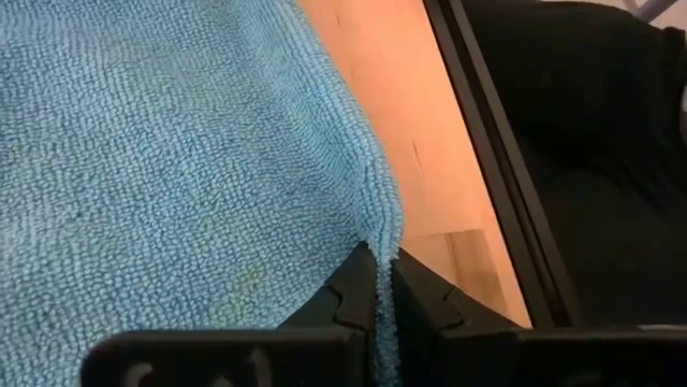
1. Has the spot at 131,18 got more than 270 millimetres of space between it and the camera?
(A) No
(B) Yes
A
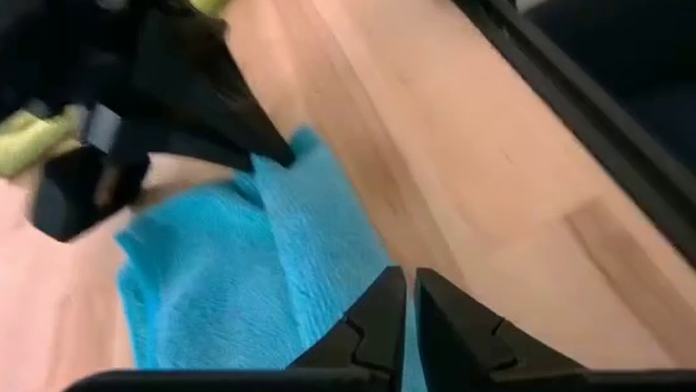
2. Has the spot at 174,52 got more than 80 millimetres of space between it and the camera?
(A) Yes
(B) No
A
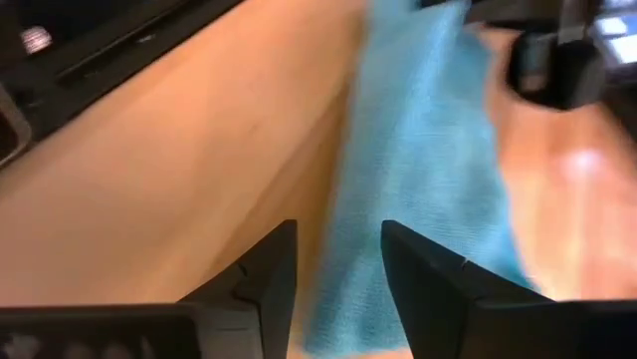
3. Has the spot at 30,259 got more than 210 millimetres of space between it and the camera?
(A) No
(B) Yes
A
